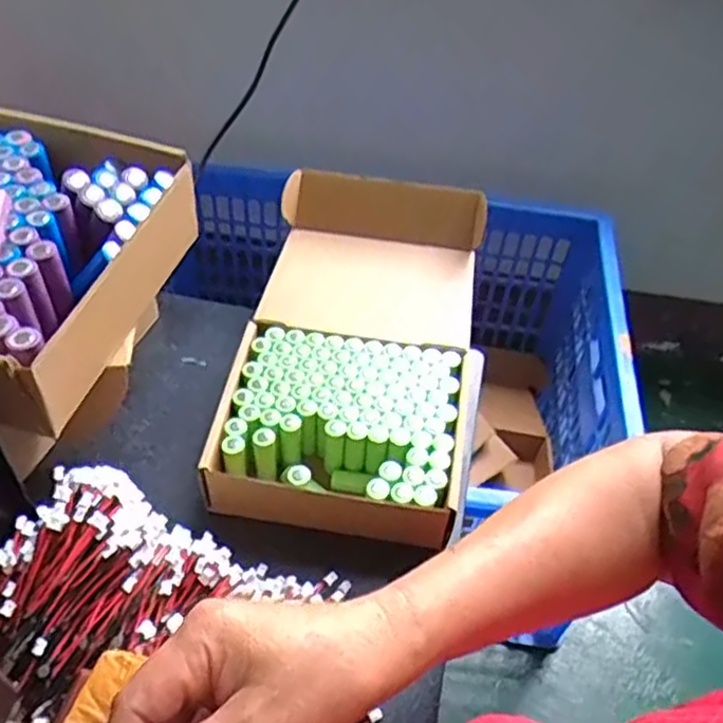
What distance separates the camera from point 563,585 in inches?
13.29

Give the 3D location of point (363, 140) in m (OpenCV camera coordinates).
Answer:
(0.003, -0.457, 1.488)

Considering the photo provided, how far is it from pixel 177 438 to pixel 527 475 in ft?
3.200

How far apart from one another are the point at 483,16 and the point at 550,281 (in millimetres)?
684

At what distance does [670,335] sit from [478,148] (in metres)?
0.656

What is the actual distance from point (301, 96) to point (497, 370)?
728 mm

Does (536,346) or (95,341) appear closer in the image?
(95,341)

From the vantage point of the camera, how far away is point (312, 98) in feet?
5.082

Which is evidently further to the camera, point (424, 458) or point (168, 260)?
point (168, 260)

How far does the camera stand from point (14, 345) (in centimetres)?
39.0

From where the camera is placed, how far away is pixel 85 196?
0.496 metres

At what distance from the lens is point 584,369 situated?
1.216 m

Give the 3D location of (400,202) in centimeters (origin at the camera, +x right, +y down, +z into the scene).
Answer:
(3.4, -13.9, 63.2)

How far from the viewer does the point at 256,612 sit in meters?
0.274

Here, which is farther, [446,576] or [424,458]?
[424,458]

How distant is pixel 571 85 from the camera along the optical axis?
2.423 feet

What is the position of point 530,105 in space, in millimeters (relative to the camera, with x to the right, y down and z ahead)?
(208, -316, 888)

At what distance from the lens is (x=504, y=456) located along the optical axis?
4.453ft

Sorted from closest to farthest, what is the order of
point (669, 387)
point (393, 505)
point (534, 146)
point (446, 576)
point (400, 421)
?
point (446, 576), point (393, 505), point (400, 421), point (534, 146), point (669, 387)

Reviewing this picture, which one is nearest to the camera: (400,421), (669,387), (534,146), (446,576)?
(446,576)

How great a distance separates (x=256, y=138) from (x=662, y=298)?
39.15 inches

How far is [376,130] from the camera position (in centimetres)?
142.0

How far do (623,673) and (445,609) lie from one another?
1.022 m
